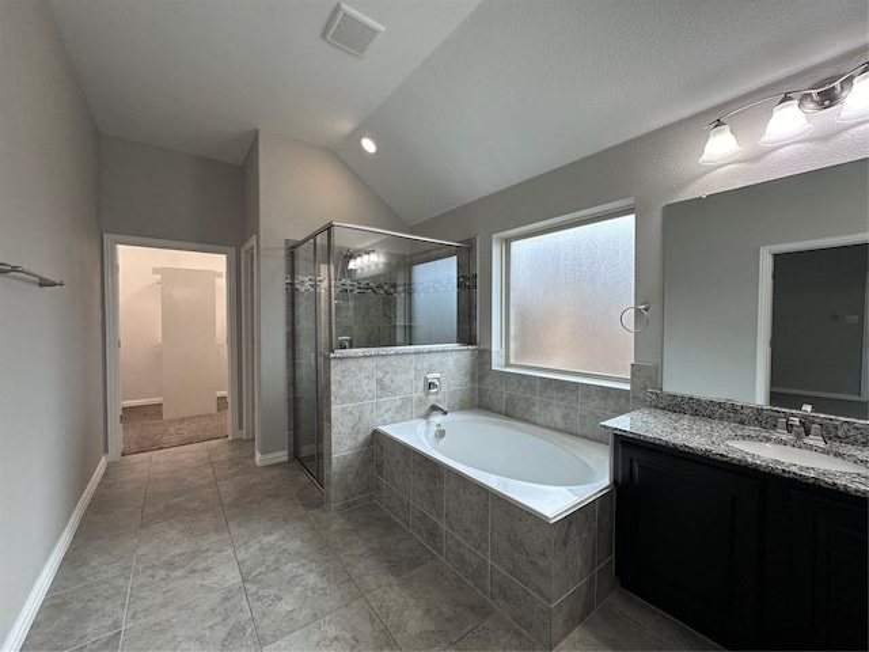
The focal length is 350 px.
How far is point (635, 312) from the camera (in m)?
2.038
